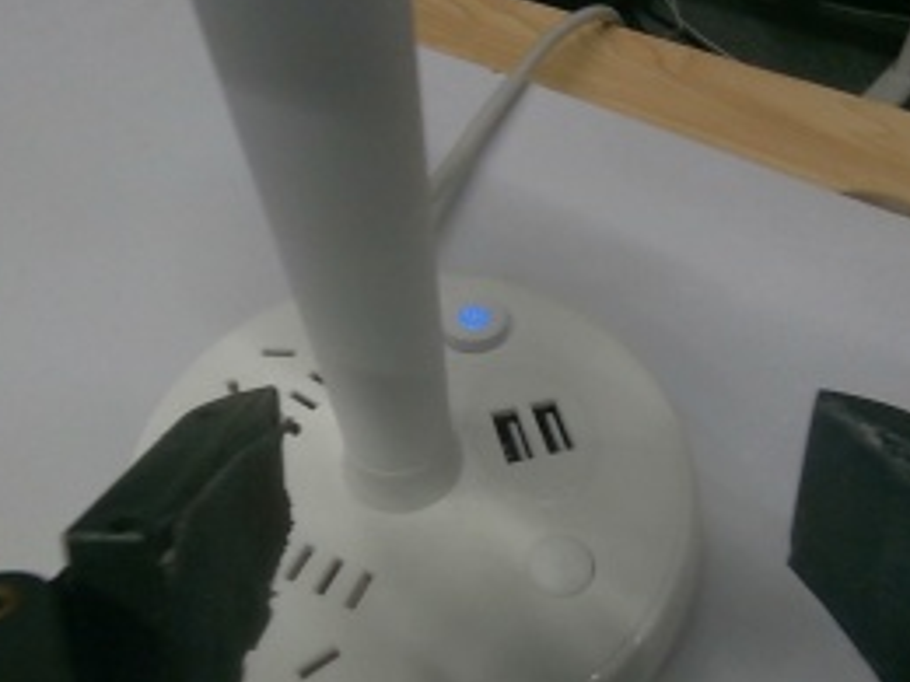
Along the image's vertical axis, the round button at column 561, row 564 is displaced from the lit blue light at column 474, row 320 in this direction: down.
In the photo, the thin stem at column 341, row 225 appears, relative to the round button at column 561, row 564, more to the left.
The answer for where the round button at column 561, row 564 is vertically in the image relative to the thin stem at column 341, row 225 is down.
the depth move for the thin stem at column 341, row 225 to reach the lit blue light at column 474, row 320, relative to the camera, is farther
